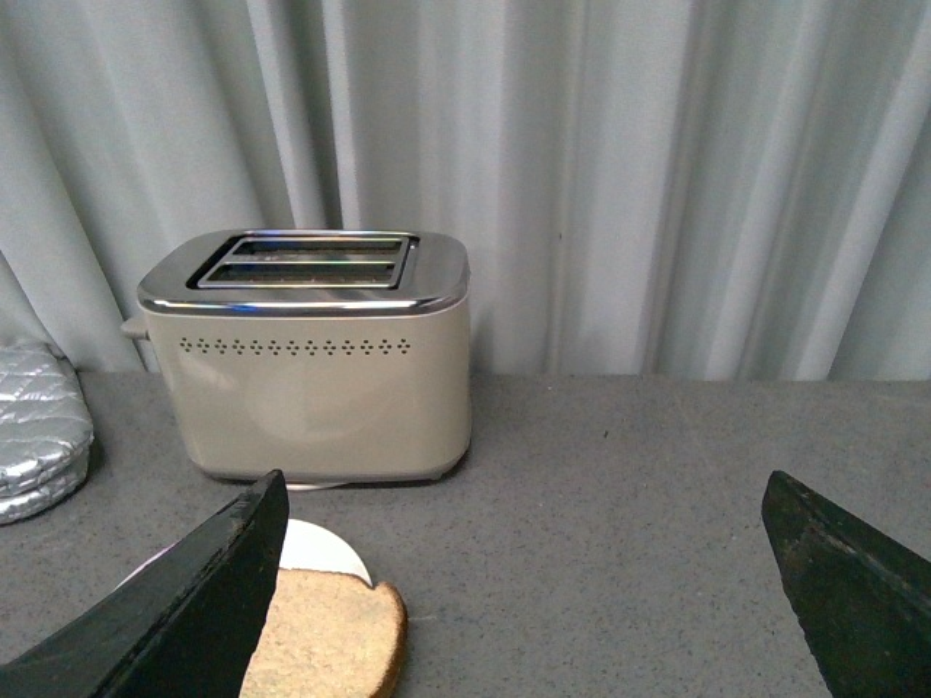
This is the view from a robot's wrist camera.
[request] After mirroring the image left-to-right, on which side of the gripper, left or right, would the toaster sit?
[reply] right
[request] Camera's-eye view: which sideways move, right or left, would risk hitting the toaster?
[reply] left
